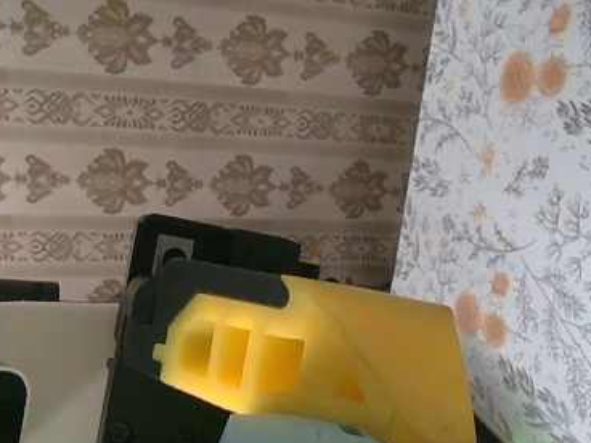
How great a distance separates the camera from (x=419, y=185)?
63.4 cm

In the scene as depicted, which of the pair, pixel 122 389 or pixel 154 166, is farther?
pixel 154 166

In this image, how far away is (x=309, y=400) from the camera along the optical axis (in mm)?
100

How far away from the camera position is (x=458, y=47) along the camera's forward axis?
57.3cm

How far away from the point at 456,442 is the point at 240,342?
41mm

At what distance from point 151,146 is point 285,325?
0.568m

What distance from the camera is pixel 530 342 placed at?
468mm

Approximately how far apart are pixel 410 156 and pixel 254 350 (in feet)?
2.129

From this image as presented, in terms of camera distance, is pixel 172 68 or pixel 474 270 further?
pixel 172 68

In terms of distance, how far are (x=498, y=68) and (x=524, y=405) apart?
0.884ft

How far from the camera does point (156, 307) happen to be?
0.131 meters

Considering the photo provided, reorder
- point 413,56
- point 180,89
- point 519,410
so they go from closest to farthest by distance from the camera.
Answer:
1. point 519,410
2. point 180,89
3. point 413,56

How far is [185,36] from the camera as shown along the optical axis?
24.59 inches

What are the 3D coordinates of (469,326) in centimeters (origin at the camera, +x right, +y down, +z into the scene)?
(15.3, 9.2, 54.5)

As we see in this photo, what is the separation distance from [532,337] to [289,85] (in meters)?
0.358

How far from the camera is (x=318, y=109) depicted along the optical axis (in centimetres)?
68.7

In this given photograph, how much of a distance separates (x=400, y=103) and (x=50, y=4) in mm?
372

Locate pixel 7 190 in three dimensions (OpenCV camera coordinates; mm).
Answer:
(-283, -30, 617)

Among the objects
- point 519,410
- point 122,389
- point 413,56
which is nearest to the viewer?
point 122,389

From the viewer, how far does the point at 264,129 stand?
26.61 inches

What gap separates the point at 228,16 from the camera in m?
0.631

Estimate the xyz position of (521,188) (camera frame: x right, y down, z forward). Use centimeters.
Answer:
(17.4, -2.5, 48.4)

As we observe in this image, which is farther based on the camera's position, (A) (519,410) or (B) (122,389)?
(A) (519,410)
